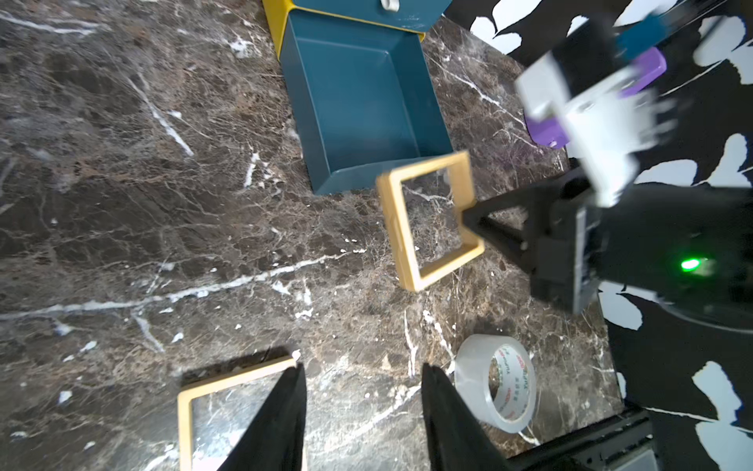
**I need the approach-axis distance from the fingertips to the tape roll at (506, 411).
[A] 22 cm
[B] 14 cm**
[B] 14 cm

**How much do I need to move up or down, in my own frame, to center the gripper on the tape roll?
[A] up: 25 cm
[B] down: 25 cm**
[B] down: 25 cm

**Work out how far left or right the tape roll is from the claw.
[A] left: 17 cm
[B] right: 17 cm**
[B] right: 17 cm

